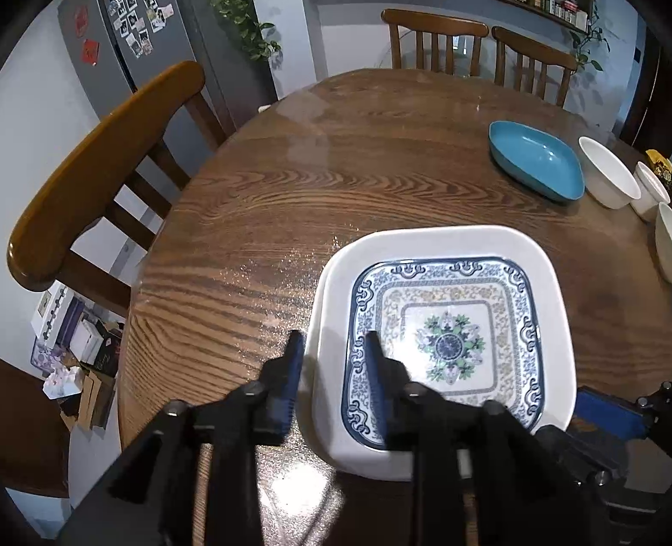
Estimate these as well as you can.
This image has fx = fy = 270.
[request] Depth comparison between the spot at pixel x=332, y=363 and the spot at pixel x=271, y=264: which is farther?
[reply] spot at pixel x=271, y=264
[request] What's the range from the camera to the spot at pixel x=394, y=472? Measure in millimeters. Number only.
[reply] 98
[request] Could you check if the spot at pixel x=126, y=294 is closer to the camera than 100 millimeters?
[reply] No.
